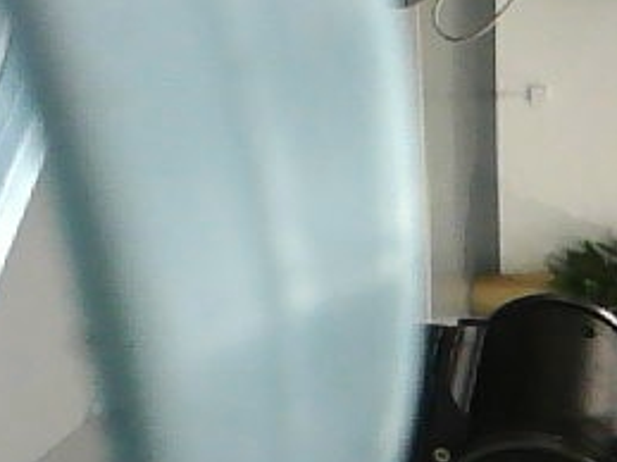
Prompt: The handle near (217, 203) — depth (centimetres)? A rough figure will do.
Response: It's about 6 centimetres away.

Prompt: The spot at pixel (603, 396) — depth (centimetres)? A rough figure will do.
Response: It's about 45 centimetres away.

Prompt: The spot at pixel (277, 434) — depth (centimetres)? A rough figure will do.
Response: It's about 7 centimetres away.

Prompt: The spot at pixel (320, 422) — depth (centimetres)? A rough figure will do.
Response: It's about 7 centimetres away.

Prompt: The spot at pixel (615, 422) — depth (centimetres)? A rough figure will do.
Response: It's about 44 centimetres away.

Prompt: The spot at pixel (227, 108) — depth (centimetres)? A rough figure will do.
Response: It's about 6 centimetres away.

